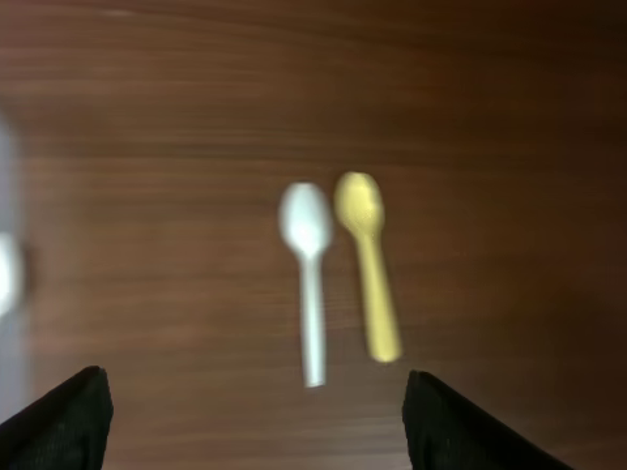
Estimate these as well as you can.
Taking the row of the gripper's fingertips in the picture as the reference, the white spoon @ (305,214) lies above it.
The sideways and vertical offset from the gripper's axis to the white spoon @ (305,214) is 0.04 m to the right and 0.06 m down.
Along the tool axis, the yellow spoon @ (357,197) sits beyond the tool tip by 0.27 m.
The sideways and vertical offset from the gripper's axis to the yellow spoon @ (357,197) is 0.08 m to the right and 0.05 m down.
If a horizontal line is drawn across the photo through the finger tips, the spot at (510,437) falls below it.
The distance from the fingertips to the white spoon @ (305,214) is 0.27 m.
